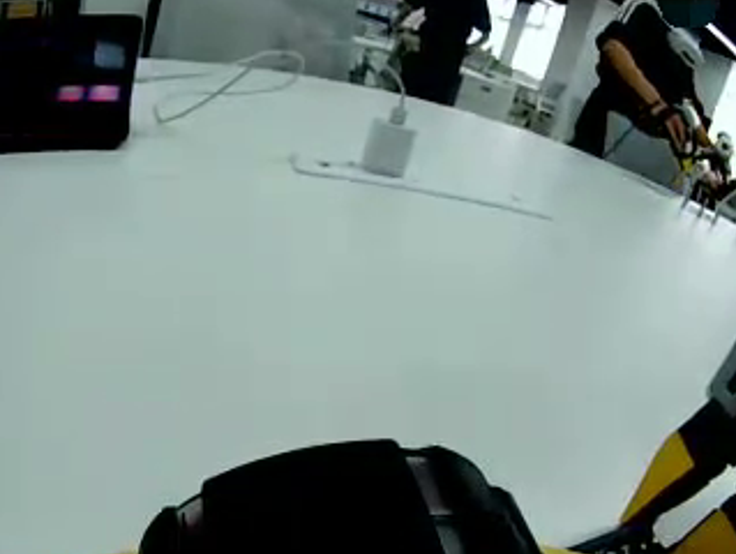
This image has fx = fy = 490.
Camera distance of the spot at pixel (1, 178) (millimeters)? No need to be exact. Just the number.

307

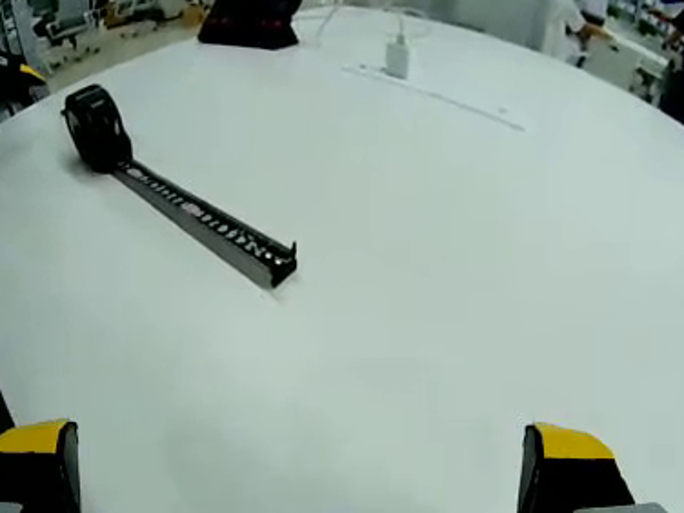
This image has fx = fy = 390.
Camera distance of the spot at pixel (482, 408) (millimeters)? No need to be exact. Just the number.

201

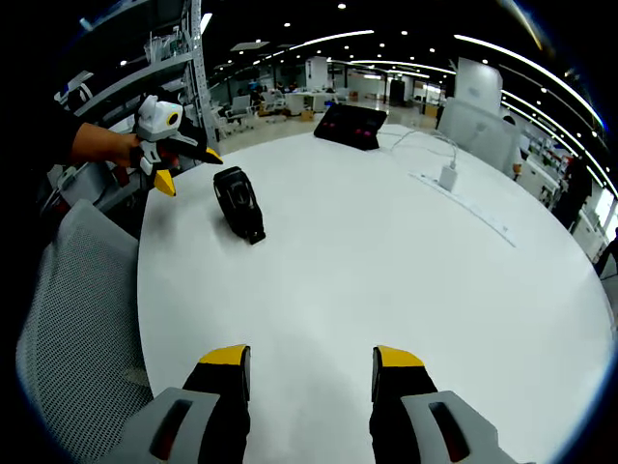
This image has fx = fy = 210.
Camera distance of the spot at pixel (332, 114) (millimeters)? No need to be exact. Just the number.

597

